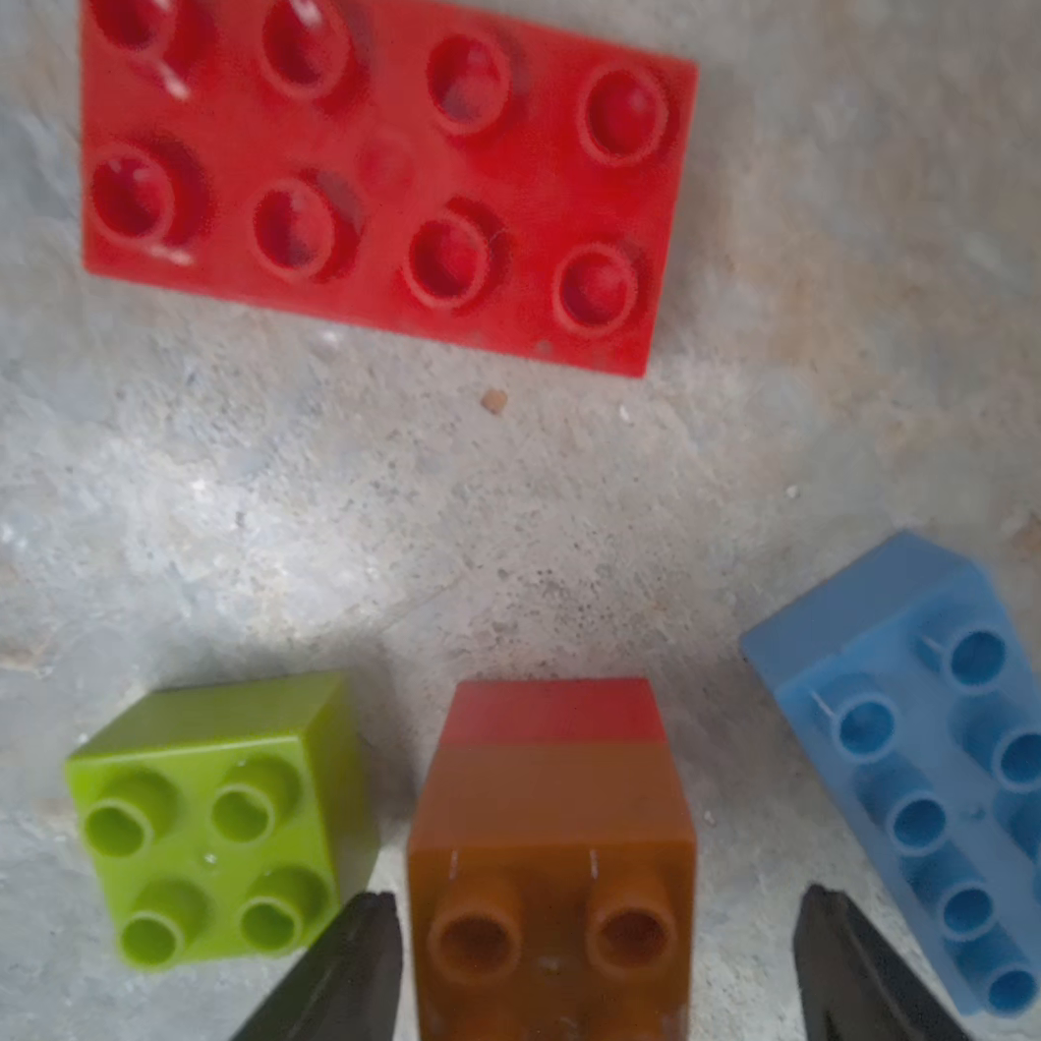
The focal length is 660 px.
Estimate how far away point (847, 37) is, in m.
0.090
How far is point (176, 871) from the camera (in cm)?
9.3
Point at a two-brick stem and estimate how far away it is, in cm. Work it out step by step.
Position in the image: (552, 838)
Endpoints: (409, 887), (695, 887)
Size in pixels = 695 - 409 = 286 px
Physical size ~ 3.1 cm
Distance = focal length * physical size / size in pixels = 660 * 3.1 / 286 = 7.2 cm
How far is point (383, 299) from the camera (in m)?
0.077
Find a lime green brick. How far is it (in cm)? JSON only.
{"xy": [211, 815], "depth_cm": 8.8}
